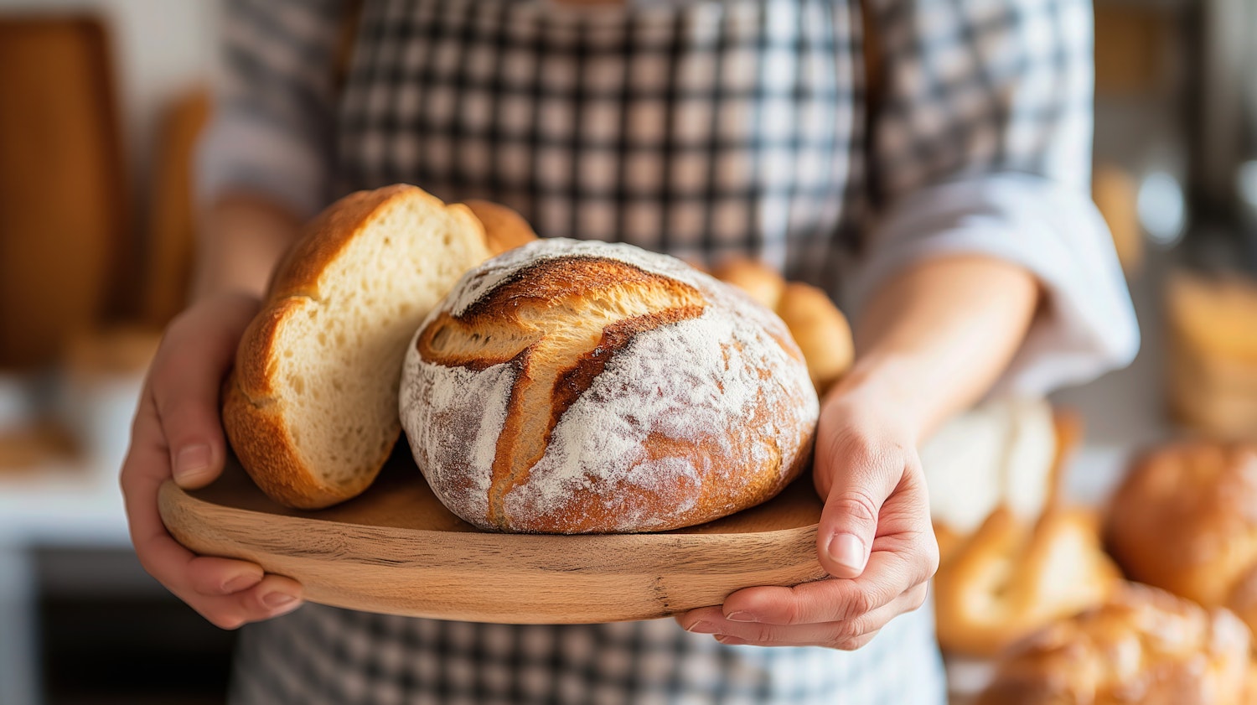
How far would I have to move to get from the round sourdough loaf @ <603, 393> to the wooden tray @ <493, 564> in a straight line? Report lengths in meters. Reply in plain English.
They're about 0.087 m apart.
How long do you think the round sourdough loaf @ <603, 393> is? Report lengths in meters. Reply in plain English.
0.184 m or so.
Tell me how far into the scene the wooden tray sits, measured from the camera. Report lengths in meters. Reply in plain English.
Close to 0.600 m.
